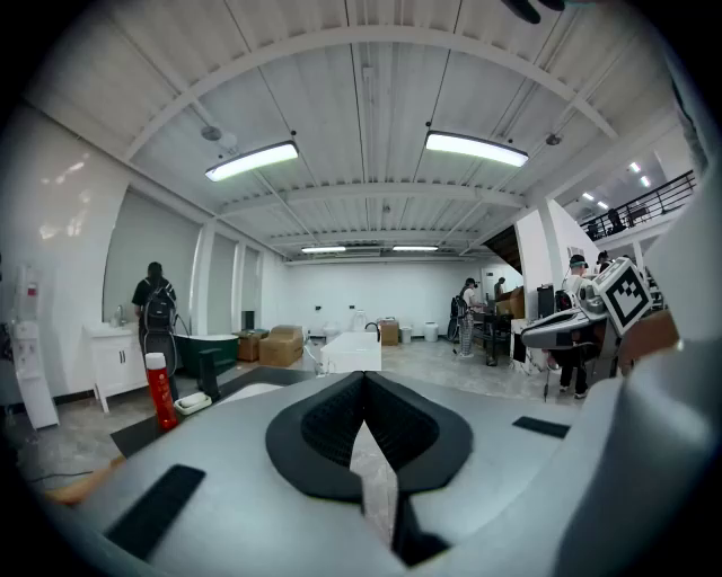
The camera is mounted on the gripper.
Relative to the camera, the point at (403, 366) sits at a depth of 2.76 m.
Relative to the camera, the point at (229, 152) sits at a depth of 1.32 m.
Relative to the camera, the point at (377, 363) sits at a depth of 1.81 m.
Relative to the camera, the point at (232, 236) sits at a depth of 3.00 m.
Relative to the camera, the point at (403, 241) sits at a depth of 4.45 m.
